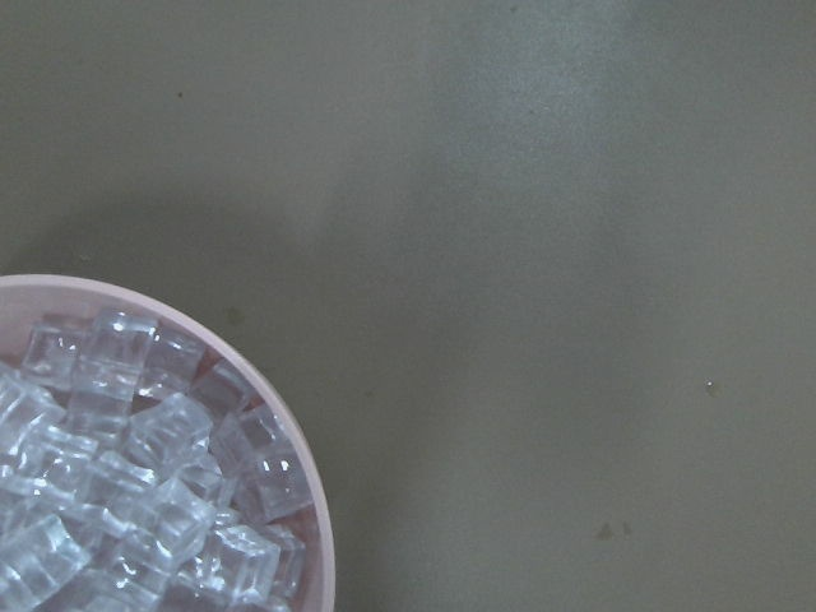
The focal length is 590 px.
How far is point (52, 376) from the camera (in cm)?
23.6
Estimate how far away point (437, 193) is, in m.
0.30
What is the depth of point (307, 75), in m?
0.30
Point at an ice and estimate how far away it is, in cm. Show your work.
Pixel: (174, 356)
Edge pixels: (147, 358), (192, 375)
Apparent size = sqrt((192 - 147)^2 + (375 - 358)^2) = 48 px
Real size: about 1.9 cm
Depth = focal length * real size / apparent size = 590 * 1.9 / 48 = 23.4 cm
